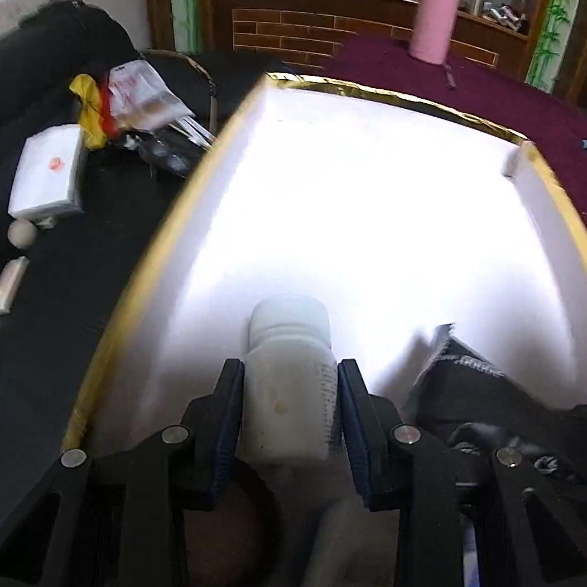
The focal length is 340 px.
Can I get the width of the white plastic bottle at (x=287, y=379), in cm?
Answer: My estimate is 3.1 centimeters.
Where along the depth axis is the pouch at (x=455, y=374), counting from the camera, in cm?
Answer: It's about 10.7 centimeters away.
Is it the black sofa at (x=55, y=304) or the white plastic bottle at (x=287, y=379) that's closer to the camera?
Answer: The closer one is the white plastic bottle.
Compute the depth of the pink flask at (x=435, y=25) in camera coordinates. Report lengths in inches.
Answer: Its depth is about 16.6 inches.
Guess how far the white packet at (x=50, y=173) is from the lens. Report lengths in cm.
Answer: Approximately 61.6 centimeters.
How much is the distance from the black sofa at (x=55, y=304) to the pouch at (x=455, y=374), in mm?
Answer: Approximately 657 millimeters.
